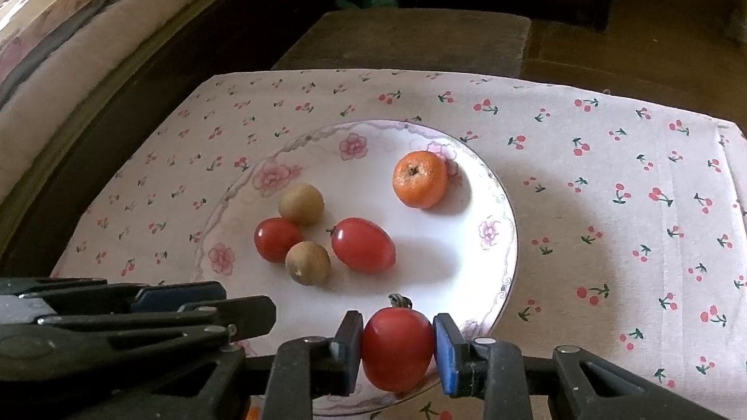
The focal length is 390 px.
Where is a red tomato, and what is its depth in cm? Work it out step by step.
Position in the image: (363, 244)
Endpoints: (339, 222), (385, 269)
Apparent size = √((385 − 339)² + (269 − 222)²) = 66 px
True size ≈ 3.6 cm
Distance = focal length × true size ÷ apparent size = 390 × 3.6 ÷ 66 = 21.3 cm
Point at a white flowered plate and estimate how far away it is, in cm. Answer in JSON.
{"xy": [458, 249], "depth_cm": 21.6}
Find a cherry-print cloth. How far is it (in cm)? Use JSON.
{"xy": [652, 256], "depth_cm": 19.7}
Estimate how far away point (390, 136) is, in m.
0.25
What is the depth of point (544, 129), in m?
0.27
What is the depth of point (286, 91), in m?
0.36
